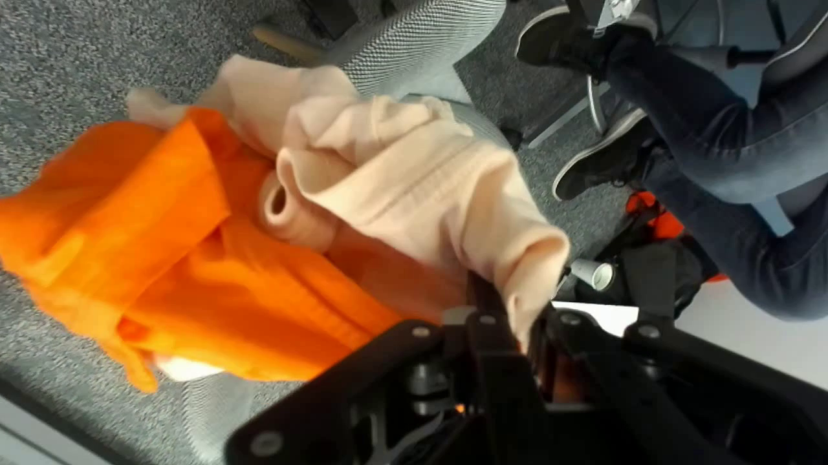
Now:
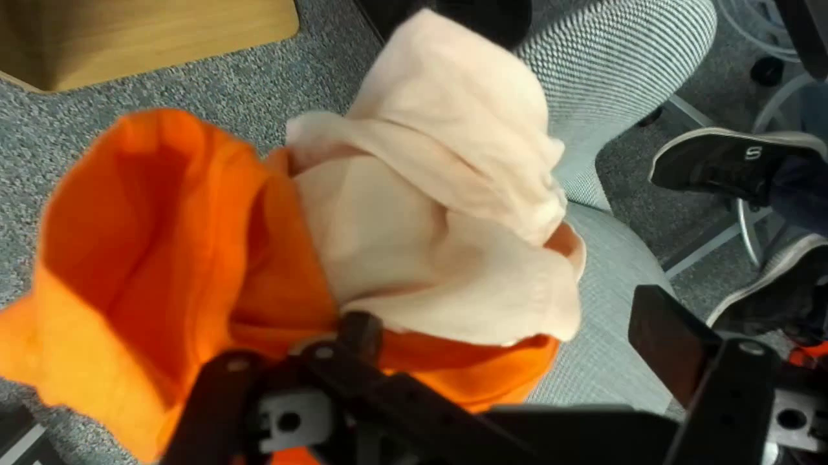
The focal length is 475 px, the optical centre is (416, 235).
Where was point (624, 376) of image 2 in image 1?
hidden
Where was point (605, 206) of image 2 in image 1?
[466, 100]
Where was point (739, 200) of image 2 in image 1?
[587, 75]
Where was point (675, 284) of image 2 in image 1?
[541, 150]
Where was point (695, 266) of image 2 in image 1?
[558, 132]
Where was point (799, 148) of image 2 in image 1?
[634, 27]
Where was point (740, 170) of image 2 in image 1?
[588, 47]
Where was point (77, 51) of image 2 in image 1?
out of view
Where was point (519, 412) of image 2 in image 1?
on the gripper
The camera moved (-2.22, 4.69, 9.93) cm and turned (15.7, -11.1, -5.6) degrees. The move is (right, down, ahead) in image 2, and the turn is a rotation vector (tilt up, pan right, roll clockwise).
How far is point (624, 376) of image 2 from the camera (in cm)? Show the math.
In image 1: hidden, so can't triangulate
Depth: about 61.4 cm
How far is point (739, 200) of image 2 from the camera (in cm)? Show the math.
In image 1: (587, 75)
Lens distortion: small
Corrected for the turn = (587, 75) rotated by (-15.7, 11.1, 5.6) degrees = (698, 225)
Parallax in x = 698 - 739 = -41 px
Pixels from centre = 698 - 416 = 282 px
Depth = (focal length * move right - pixels from centre * move ahead) / parallax = (475 * (-2.22) - 282 * 9.93) / (-41) = (-1054.5 - 2800.26) / (-41) = -3854.76 / (-41) = 94.0 cm
